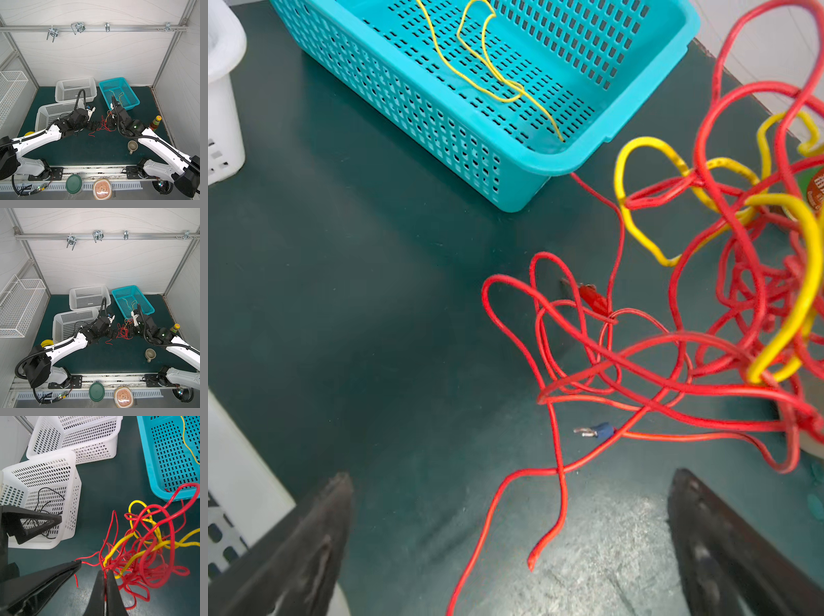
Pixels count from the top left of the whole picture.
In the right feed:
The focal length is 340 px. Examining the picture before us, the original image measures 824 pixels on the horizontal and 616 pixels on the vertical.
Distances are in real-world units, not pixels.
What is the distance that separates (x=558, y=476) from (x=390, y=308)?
0.170 m

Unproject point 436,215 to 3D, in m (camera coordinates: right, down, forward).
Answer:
(-0.070, -0.077, 0.301)

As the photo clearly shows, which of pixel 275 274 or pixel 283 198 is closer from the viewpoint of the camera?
pixel 275 274

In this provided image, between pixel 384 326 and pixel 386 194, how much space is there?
0.373 feet

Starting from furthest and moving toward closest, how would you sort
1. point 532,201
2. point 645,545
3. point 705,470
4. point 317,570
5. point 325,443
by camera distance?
point 532,201
point 705,470
point 645,545
point 325,443
point 317,570

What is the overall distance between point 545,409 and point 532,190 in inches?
6.36

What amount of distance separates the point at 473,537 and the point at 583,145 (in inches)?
9.69

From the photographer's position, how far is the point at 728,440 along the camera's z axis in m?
0.285

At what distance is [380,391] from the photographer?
243 millimetres

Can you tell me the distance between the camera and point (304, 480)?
216mm

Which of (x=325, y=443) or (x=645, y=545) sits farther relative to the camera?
(x=645, y=545)

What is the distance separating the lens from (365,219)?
0.285 meters

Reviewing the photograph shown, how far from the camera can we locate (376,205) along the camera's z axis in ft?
0.957

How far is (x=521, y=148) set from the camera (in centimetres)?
20.9

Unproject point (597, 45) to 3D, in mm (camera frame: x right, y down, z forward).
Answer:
(86, -263, 362)

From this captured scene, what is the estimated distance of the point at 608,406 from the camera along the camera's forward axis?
27.4cm

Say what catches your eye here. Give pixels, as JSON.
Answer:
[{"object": "knot", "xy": [762, 298]}]

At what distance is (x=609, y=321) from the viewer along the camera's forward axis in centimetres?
29.5
